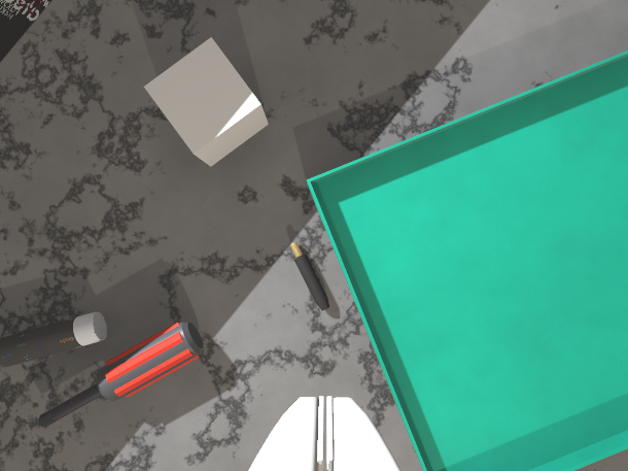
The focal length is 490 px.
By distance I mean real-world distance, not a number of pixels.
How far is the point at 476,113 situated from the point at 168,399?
0.981ft

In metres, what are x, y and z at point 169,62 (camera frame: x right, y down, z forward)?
(-0.106, -0.127, 0.356)

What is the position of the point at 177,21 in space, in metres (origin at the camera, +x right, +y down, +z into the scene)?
(-0.100, -0.158, 0.357)

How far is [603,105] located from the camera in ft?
1.164

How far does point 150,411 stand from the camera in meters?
0.354

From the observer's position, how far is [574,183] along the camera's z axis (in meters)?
0.354

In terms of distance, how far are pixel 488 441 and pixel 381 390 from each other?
0.278 ft

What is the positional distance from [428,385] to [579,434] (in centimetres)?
11.4

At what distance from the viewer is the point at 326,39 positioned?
0.357 m

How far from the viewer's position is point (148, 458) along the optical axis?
13.92 inches

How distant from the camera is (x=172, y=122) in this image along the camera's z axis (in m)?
0.303

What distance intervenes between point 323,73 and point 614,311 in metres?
0.273

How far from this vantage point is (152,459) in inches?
13.92

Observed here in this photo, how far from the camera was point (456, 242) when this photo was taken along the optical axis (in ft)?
1.159

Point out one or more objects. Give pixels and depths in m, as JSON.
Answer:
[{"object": "tray", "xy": [506, 276], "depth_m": 0.353}, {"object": "plug", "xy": [310, 277], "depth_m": 0.346}, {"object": "screwdriver", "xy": [136, 368], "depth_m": 0.327}, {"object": "battery", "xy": [50, 339], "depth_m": 0.333}, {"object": "cube", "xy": [208, 103], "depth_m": 0.304}]
